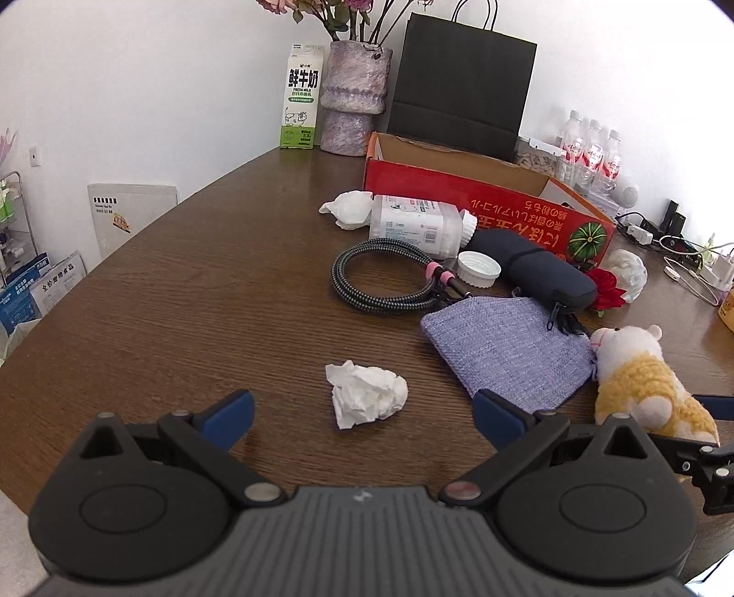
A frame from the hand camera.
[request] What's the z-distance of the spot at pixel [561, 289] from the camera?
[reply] 254 mm.
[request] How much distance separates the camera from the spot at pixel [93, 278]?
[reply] 230 mm.
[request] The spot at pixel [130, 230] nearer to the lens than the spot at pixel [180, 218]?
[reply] No.
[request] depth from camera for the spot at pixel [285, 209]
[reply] 381 mm.
